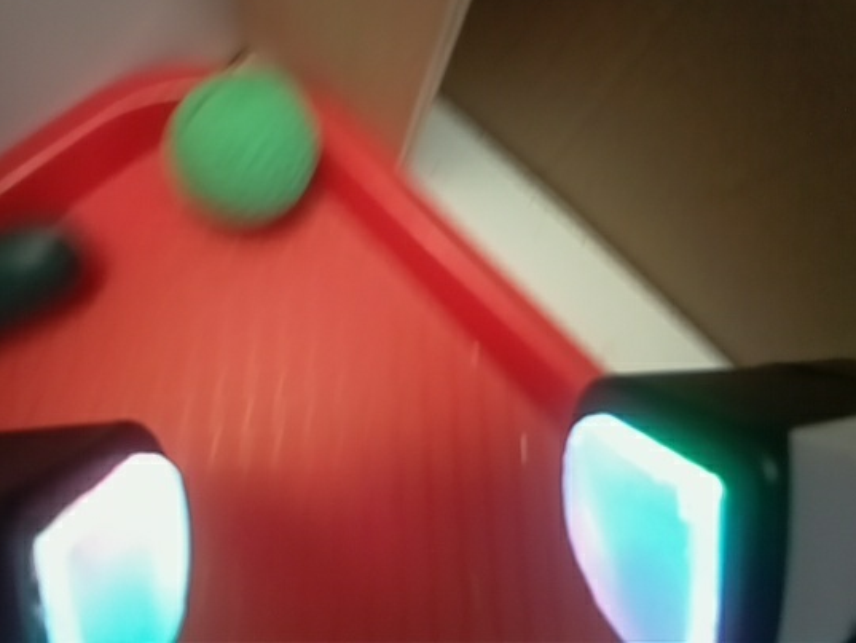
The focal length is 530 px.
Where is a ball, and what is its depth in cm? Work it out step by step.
Location: (243, 145)
Edges: (210, 79), (279, 216)
Span in the image = √((279 − 210)² + (216 − 79)²) = 153 px
True span ≈ 3.9 cm
Distance = focal length × true span / span in the image = 530 × 3.9 / 153 = 13.5 cm
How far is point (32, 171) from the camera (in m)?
0.134
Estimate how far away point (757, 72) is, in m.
0.114
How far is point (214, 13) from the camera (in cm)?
15.5
